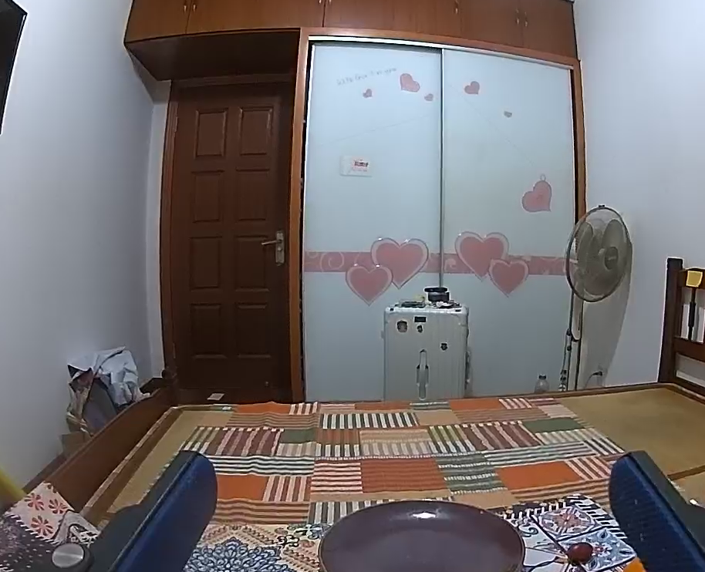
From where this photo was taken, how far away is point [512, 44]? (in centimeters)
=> 228.2 centimeters.
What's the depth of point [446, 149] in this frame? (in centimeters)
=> 232.3 centimeters.
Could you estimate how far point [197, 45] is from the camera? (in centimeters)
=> 232.6 centimeters.
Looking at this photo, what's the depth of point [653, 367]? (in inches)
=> 67.7 inches.
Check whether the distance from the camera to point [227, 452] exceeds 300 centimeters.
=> No.
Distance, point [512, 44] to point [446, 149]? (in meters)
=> 0.759 meters.
